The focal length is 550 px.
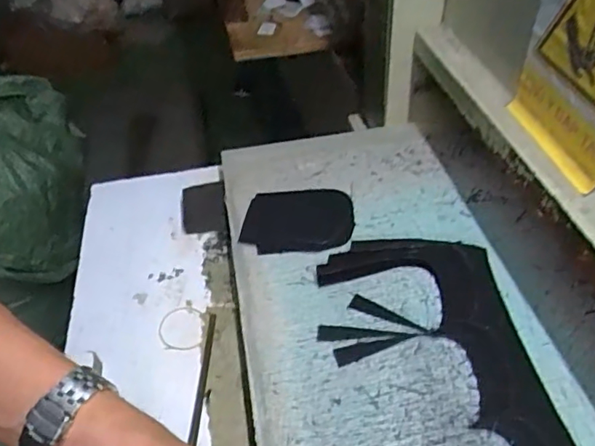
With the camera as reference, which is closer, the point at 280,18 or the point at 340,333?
the point at 340,333

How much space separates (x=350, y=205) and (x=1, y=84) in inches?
43.65

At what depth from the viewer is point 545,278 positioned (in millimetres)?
484

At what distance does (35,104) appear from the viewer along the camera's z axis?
134.7cm

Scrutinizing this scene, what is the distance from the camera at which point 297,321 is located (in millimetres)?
471

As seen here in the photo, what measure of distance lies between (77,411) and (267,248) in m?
0.281

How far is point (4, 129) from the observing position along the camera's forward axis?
1205 millimetres

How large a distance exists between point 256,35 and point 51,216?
2.077 feet

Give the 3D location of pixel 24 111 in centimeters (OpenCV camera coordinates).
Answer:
(-65.6, -26.8, 131.6)

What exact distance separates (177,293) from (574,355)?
1.175ft

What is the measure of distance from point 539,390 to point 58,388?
32.5cm

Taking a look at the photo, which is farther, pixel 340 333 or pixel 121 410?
pixel 340 333

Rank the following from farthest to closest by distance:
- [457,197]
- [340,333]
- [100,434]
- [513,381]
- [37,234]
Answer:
[37,234] > [457,197] > [340,333] > [513,381] > [100,434]

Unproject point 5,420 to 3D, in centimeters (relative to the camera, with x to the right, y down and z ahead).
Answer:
(-15.5, 10.5, 29.1)

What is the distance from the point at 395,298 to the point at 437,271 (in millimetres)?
49

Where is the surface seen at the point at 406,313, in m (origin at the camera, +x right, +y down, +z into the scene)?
(0.093, 0.077, 0.467)

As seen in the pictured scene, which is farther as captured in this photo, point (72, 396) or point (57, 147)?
point (57, 147)

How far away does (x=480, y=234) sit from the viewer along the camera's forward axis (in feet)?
1.746

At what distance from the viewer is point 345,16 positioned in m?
0.863

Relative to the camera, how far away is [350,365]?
0.434 meters

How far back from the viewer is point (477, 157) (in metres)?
0.627

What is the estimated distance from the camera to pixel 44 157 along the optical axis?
1251 millimetres

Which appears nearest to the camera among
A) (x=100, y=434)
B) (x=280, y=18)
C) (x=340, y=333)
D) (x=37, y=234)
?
(x=100, y=434)
